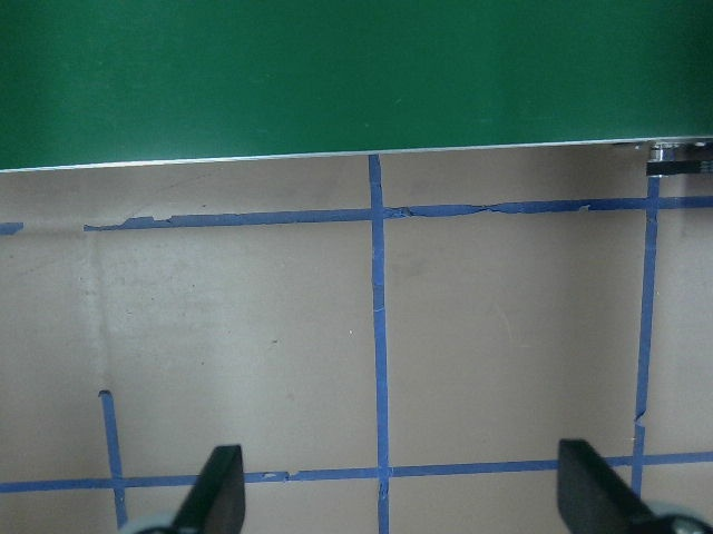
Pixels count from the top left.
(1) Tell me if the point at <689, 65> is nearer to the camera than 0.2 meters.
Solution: No.
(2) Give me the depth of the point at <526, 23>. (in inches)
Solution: 13.8 inches.
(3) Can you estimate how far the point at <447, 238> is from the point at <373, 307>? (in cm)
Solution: 8.8 centimeters.
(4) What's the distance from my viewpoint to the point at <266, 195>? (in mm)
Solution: 439 millimeters.
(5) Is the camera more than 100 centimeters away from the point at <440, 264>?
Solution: No.
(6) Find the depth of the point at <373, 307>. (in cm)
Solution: 45.7 centimeters.
